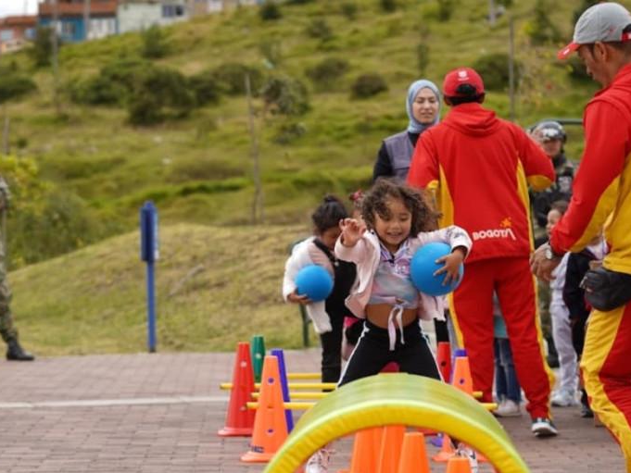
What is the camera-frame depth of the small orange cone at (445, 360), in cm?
963.3
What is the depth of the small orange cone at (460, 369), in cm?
828.9
